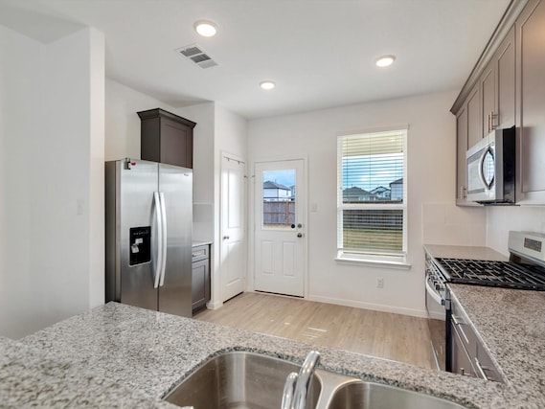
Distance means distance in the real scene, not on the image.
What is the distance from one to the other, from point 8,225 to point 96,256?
2.60 ft

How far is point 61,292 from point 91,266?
1.39 feet

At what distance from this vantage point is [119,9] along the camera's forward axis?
1914 millimetres

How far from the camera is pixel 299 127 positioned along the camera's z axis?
4.11 m

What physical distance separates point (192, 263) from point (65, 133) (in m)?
1.73

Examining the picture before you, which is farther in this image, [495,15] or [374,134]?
[374,134]

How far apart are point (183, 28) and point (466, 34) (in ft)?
7.26

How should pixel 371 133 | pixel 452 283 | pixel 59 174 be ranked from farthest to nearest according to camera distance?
pixel 371 133 → pixel 59 174 → pixel 452 283

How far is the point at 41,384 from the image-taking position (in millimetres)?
472

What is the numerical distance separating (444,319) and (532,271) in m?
0.71

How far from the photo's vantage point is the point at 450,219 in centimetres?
331

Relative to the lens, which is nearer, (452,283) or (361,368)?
(361,368)

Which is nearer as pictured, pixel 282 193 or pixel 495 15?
pixel 495 15

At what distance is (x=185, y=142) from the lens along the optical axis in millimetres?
3666

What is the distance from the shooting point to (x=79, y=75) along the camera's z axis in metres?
2.12

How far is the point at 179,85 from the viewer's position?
3175 millimetres

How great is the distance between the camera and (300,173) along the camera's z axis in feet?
13.4

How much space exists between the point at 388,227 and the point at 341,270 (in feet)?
2.78

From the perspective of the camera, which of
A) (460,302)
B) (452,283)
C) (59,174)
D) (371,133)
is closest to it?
(460,302)

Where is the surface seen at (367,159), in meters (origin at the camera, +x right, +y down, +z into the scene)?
(1.27, -0.61, 3.77)

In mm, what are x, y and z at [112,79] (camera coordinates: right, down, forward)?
(-1744, -1358, 3014)

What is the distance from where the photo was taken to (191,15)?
199cm

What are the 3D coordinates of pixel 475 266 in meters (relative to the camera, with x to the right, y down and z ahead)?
(1.55, 0.48, 2.16)
